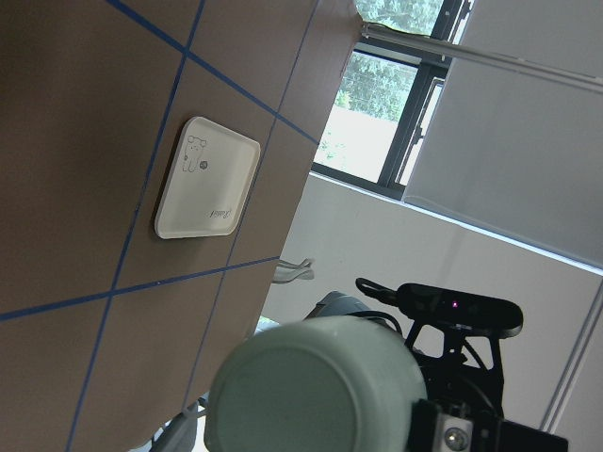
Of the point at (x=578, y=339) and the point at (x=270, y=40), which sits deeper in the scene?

point at (x=578, y=339)

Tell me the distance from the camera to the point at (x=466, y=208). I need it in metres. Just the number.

2.39

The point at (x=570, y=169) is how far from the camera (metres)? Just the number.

2.21

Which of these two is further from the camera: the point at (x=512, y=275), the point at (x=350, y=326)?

point at (x=512, y=275)

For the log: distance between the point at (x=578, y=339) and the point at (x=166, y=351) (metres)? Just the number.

1.12

